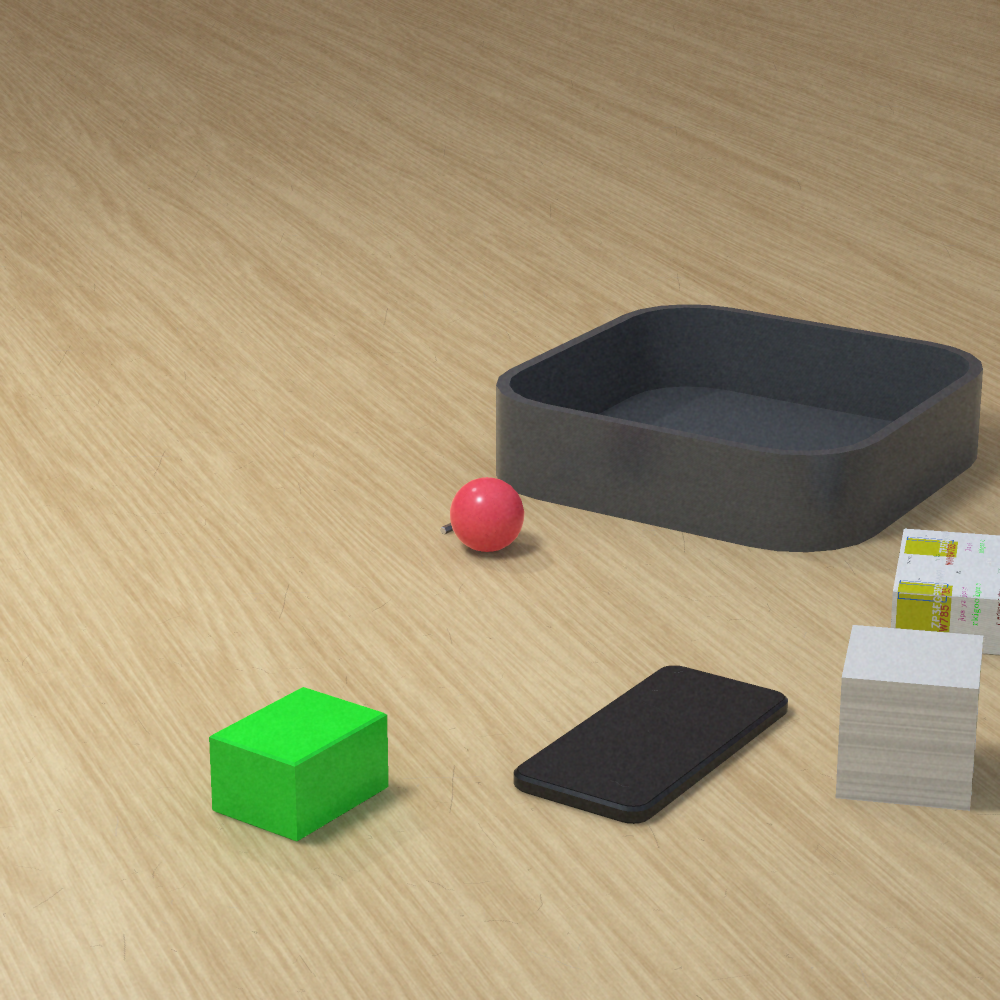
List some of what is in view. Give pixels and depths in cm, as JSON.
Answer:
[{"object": "block", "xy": [909, 717], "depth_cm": 108.9}, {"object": "bin", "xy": [746, 403], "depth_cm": 160.3}]

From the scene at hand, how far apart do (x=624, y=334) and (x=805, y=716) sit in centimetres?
45.8

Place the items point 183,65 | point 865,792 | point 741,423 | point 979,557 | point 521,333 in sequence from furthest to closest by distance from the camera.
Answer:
point 183,65 → point 521,333 → point 741,423 → point 979,557 → point 865,792

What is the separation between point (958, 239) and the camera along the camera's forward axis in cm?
198.5

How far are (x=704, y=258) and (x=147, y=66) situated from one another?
2.965ft

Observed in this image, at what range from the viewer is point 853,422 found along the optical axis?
1568 millimetres

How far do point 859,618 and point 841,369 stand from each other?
319 millimetres

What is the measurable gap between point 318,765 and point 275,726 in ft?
0.103

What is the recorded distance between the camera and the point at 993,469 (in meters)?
1.498

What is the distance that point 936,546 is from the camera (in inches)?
51.29

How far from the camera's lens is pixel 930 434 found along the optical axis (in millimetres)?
1439

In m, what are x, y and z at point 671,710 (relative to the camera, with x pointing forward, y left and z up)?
(1.173, -0.078, -0.096)

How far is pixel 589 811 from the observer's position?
1.096 metres

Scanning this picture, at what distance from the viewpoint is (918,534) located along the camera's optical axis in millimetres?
1318

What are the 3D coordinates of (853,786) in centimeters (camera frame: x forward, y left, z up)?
(110.6, -15.2, -12.3)

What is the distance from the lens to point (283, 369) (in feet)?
5.506

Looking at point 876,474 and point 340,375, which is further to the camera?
point 340,375

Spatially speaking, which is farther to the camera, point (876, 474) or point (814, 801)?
point (876, 474)
